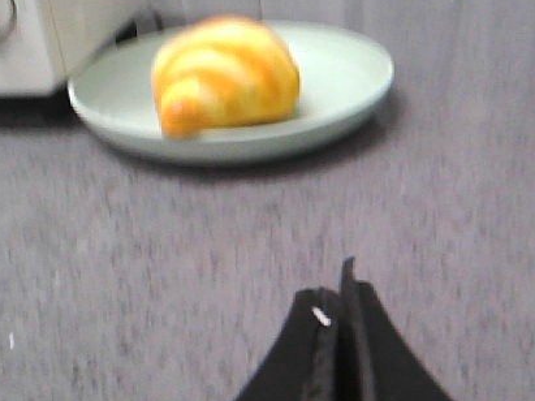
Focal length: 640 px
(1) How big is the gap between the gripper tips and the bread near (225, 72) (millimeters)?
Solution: 228 mm
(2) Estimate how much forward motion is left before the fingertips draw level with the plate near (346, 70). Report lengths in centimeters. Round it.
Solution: 33 cm
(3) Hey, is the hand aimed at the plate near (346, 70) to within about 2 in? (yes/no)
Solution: yes
